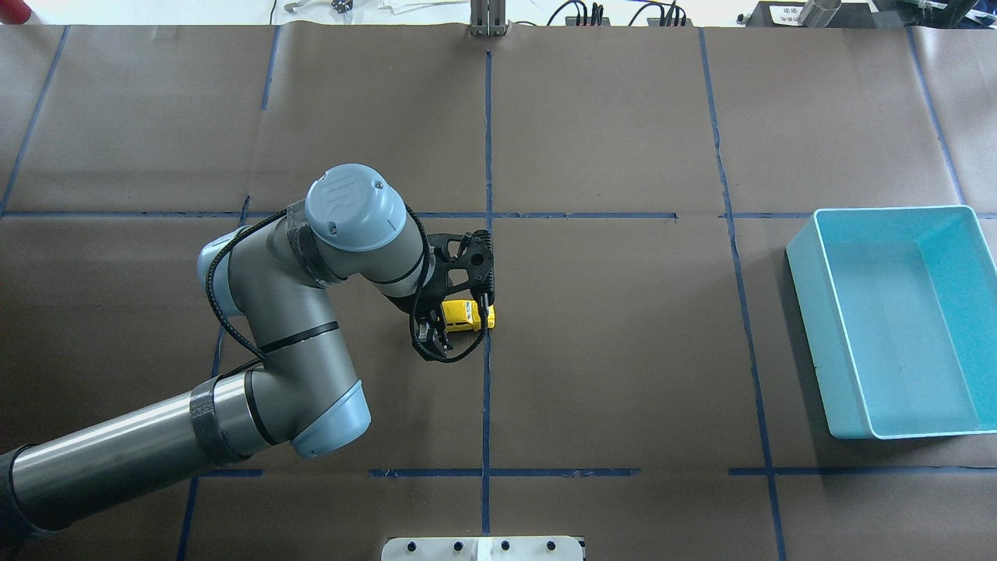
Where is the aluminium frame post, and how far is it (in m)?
(487, 18), 0.990 m
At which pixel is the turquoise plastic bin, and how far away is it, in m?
(898, 305), 0.839 m
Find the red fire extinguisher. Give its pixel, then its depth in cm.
(12, 12), 114.0 cm
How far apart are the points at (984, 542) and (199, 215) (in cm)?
124.6
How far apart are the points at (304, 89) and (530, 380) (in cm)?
65.4
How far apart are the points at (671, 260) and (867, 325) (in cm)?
30.5
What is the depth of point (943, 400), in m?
0.796
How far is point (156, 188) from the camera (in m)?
0.908
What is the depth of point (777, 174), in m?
0.932
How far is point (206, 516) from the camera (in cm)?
73.3
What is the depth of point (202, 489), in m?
0.742
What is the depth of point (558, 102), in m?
0.980
